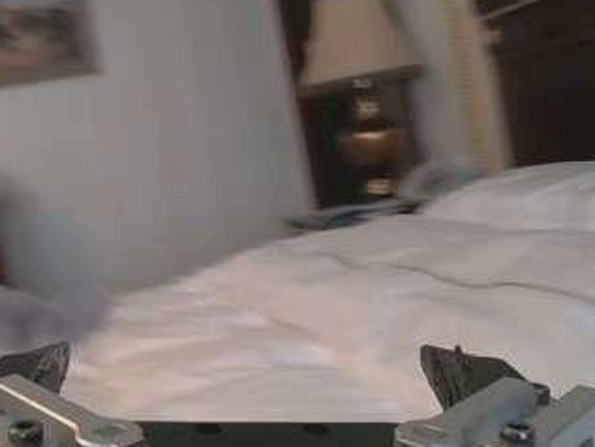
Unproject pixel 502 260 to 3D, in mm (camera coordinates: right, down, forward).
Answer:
(249, 44, 946)

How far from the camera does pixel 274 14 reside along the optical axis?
12.522 feet

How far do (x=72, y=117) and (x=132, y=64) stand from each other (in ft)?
1.311

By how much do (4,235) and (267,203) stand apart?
4.361 ft

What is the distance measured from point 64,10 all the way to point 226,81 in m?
0.878

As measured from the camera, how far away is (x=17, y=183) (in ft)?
11.139

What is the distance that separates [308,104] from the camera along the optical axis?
12.376 ft

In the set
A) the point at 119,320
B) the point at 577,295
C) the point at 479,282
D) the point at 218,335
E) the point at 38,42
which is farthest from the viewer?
the point at 38,42

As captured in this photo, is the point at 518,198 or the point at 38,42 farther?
the point at 38,42

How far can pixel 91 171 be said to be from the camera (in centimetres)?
351.9

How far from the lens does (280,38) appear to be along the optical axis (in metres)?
3.818

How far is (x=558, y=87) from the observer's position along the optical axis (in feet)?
6.499

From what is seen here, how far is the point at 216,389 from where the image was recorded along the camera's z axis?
830 millimetres

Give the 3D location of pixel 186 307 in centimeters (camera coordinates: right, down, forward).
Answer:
(-21.8, 16.2, 142.6)

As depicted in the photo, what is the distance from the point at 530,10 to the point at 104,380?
5.067ft

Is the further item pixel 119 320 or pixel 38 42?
pixel 38 42

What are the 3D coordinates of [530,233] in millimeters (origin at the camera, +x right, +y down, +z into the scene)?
(313, 13, 1046)

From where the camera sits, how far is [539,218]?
1544 millimetres

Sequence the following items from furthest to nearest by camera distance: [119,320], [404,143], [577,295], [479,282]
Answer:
1. [404,143]
2. [119,320]
3. [479,282]
4. [577,295]

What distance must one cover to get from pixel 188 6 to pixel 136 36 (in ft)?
1.038

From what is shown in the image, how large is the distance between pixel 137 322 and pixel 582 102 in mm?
1255

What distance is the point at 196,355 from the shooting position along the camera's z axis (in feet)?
3.164

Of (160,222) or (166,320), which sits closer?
(166,320)
